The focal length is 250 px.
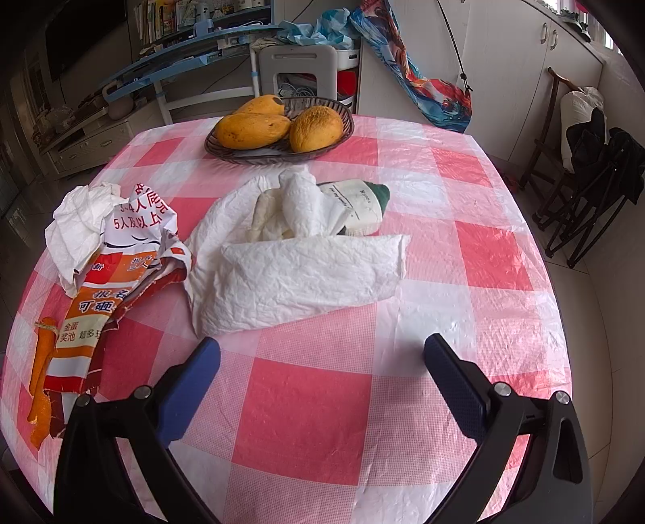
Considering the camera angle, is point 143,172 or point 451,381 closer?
point 451,381

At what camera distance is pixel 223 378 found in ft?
0.332

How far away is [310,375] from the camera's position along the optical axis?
10.3 cm

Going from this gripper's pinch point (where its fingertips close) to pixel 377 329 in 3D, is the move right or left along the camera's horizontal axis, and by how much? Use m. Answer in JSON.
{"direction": "right", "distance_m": 0.025}

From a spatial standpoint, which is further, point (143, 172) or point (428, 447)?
point (143, 172)

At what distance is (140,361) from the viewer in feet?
0.334

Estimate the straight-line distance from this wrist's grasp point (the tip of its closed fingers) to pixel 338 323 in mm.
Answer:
18

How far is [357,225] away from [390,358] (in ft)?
0.224

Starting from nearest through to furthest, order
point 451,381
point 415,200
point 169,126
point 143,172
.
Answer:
point 451,381 → point 415,200 → point 143,172 → point 169,126

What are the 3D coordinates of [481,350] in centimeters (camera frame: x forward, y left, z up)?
(10.4, -8.2, -4.1)

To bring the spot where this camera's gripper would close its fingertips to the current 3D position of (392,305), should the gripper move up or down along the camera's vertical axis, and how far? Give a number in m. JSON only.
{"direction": "up", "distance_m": 0.019}

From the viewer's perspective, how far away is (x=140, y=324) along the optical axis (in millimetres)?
113

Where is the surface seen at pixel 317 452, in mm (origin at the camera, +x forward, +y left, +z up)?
(84, 2, -76)

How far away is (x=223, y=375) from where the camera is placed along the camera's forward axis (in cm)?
10.2

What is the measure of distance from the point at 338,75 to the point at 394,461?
3.384 ft

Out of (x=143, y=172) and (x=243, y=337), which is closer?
(x=243, y=337)

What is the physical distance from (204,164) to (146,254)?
125 mm

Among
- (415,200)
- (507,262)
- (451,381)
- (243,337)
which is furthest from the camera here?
(415,200)

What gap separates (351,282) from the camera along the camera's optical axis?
0.105 m

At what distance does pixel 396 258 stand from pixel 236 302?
7.2 cm

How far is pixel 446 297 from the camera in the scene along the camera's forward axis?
0.123 metres

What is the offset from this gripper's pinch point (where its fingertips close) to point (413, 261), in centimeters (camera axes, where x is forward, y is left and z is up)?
(0.7, -5.1, 4.2)

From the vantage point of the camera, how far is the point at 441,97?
0.687 metres

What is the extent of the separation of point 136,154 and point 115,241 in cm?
21.9

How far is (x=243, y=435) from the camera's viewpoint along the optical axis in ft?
0.283

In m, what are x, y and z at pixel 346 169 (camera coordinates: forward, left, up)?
(0.187, -0.020, 0.082)
